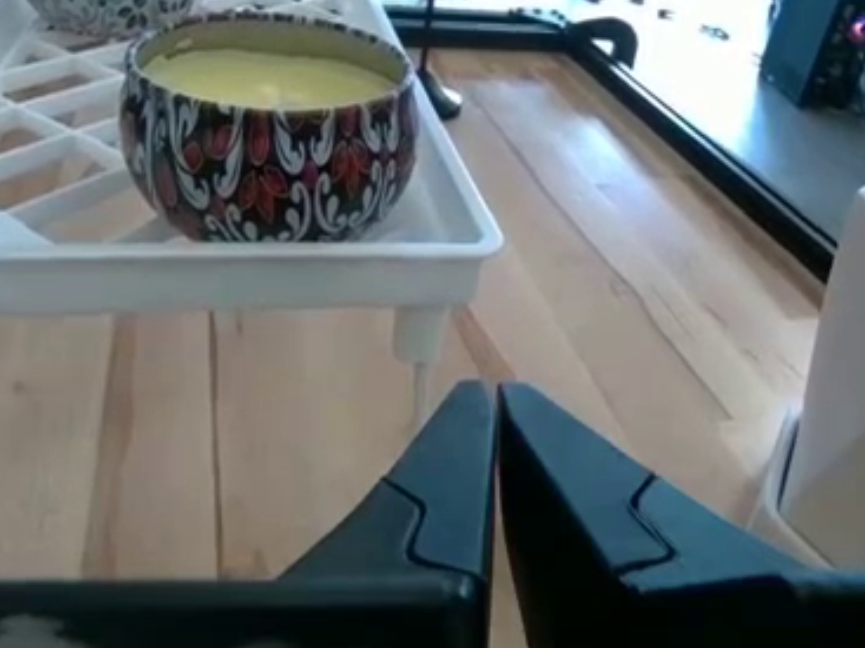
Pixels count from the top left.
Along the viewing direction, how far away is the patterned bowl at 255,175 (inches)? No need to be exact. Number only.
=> 6
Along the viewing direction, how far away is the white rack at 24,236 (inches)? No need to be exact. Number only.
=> 6
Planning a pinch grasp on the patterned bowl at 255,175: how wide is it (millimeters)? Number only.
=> 58
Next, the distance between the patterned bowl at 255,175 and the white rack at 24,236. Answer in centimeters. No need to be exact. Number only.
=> 5
